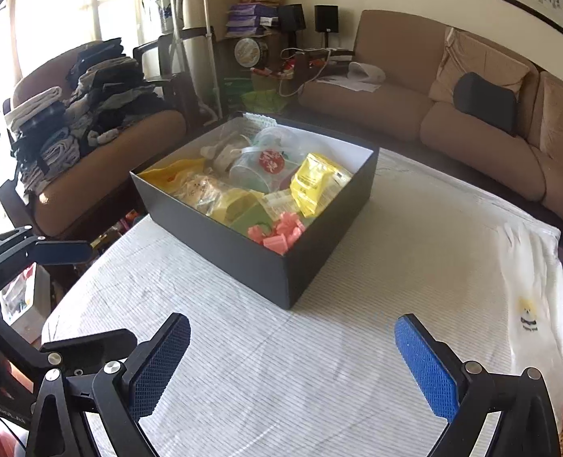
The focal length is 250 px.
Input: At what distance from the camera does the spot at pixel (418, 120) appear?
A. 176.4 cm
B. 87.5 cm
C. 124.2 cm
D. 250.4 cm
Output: B
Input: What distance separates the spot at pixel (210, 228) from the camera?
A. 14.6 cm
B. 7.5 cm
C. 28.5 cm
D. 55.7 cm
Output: C
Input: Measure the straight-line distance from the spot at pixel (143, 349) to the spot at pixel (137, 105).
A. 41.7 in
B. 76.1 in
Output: A
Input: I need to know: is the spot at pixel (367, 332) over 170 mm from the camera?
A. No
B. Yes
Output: B
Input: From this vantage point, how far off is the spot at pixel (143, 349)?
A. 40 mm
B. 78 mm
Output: B
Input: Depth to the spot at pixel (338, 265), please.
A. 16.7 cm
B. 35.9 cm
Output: B
